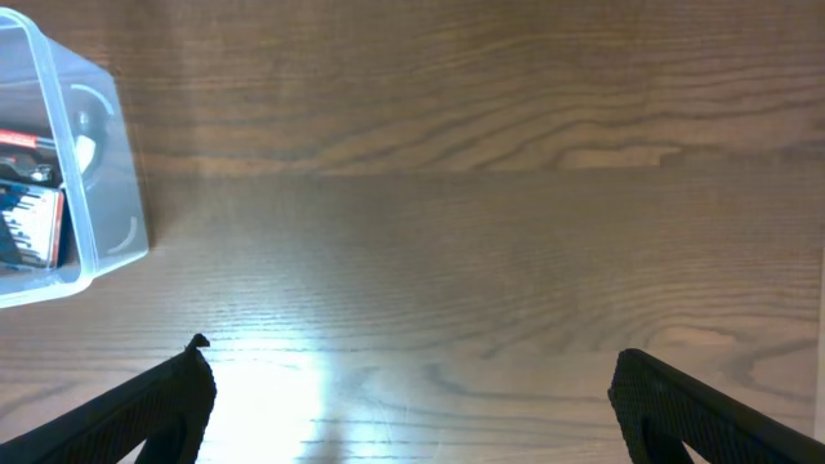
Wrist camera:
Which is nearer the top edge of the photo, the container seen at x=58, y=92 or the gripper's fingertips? The container seen at x=58, y=92 is nearer the top of the photo than the gripper's fingertips.
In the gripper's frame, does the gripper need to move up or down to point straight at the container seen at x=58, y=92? The gripper should go up.
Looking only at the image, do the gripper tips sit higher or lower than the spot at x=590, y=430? The gripper tips are higher in the image.
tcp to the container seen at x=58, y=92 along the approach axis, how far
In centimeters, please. Roughly 20.6 centimeters.
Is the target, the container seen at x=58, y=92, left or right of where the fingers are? Left for the container seen at x=58, y=92.
